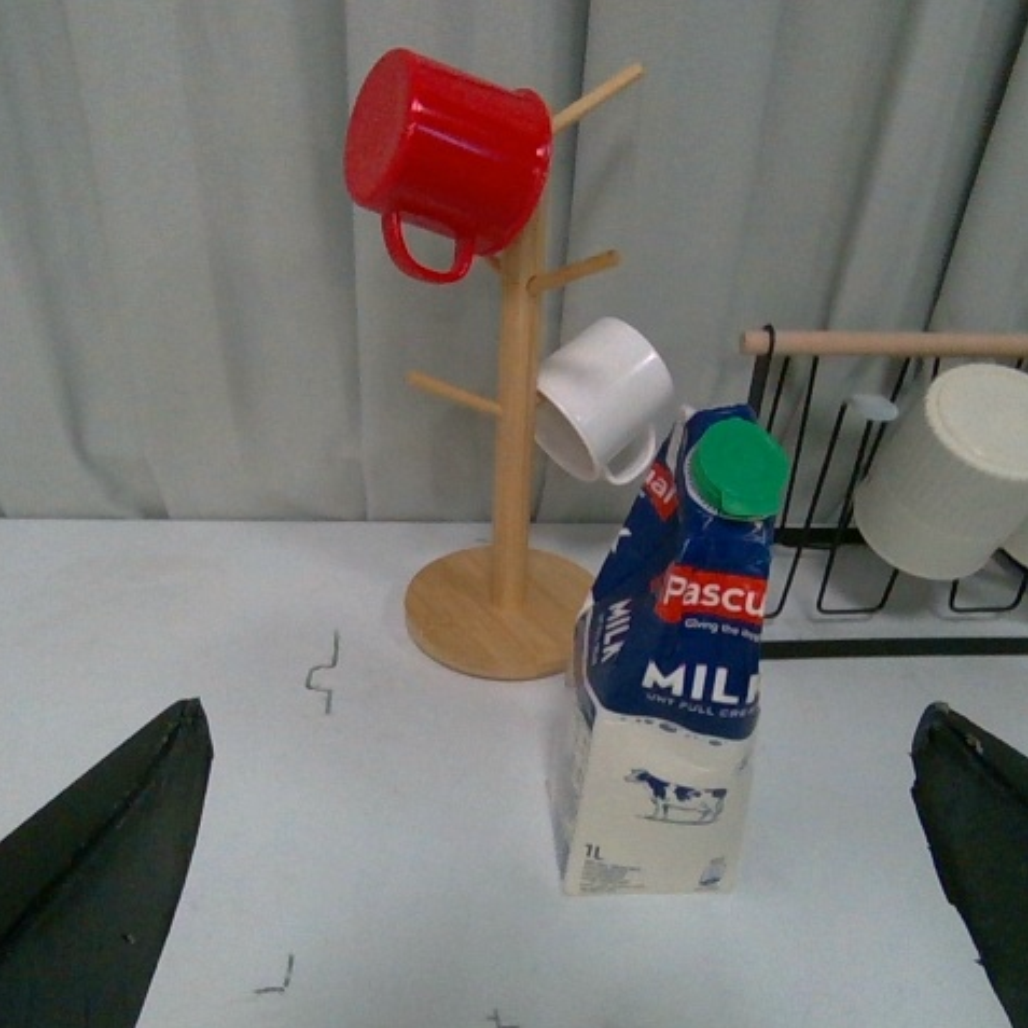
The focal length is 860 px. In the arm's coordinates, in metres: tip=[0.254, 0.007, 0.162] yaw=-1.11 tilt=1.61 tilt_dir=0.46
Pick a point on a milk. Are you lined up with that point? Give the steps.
Milk: at (667, 647)
Where the gripper would land if it went straight down: below the image
Gap right in the image ~ 0.063 m
Gap up in the image ~ 0.156 m
Image right, in the arm's axes = (cos(yaw), sin(yaw)) = (cos(-1.11), sin(-1.11)) = (0.445, -0.896)
Image up, in the arm's axes = (-sin(yaw), cos(yaw)) = (0.896, 0.445)
Move = gap right * image right + gap up * image up = 0.063 * (0.445, -0.896) + 0.156 * (0.896, 0.445) = (0.168, 0.013) m
Target = tip + move = (0.254, 0.007) + (0.168, 0.013) = (0.422, 0.020) m
Length of the move = sqrt(0.168**2 + 0.013**2) = 0.169 m
Lined up (within 0.02 m)? 0.169 >= 0.02, so no
